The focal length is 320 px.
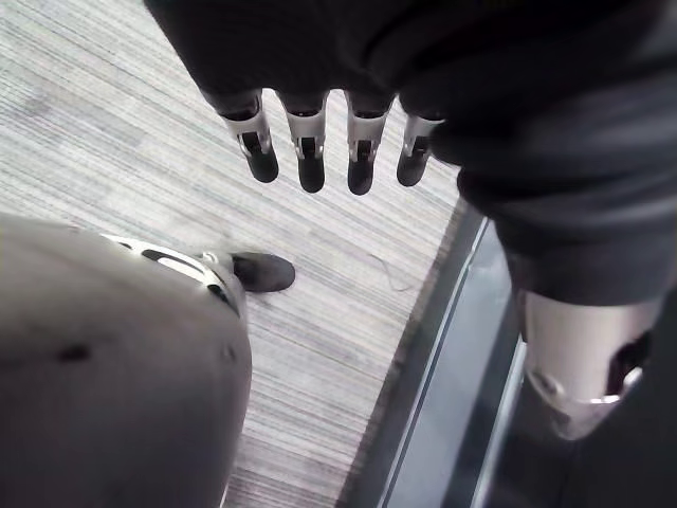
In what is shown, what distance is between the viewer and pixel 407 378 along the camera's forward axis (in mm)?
542

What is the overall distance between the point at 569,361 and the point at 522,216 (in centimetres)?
3.8

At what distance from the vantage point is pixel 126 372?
116 mm

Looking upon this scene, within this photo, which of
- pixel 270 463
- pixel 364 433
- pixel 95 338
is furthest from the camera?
pixel 364 433

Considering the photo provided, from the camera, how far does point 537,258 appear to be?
2.67 inches

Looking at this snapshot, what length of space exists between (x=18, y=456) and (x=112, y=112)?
1.959 ft

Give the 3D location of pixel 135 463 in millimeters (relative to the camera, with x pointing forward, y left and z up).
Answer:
(110, 73, -68)

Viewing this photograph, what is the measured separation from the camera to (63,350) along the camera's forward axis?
0.101 metres

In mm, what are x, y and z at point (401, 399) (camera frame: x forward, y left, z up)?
(530, -86, -221)

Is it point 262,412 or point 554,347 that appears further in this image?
point 262,412

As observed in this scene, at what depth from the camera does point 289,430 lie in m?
0.549

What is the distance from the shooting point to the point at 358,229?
61.2cm

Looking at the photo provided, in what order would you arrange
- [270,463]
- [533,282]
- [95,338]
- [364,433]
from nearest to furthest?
[533,282] < [95,338] < [270,463] < [364,433]

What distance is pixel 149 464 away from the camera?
0.116 m

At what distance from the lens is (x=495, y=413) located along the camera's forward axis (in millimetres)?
514

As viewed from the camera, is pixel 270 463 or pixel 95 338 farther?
pixel 270 463

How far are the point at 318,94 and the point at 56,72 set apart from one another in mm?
637

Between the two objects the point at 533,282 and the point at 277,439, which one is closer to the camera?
the point at 533,282

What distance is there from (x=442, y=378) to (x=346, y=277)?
0.234 metres

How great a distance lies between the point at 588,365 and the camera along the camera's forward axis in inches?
2.88

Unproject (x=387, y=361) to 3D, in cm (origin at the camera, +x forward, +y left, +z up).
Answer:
(60.2, -7.2, -18.1)

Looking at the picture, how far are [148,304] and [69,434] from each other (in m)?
0.068

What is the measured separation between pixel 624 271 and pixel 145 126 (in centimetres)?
64.0
